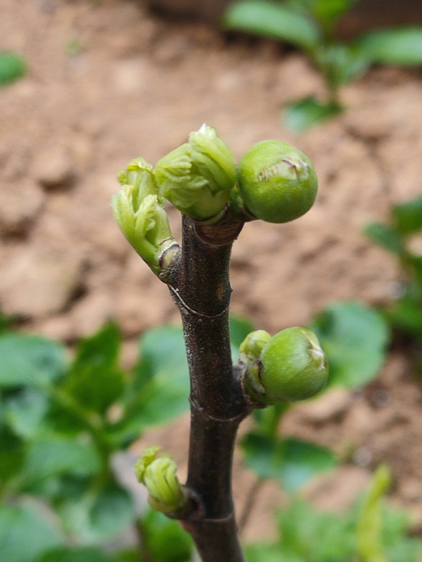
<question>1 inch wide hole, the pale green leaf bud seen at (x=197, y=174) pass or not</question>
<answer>Yes</answer>
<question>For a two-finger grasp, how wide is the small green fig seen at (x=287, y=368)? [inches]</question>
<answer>0.5 inches</answer>
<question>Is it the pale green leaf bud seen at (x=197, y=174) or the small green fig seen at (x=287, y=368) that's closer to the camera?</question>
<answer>The pale green leaf bud</answer>
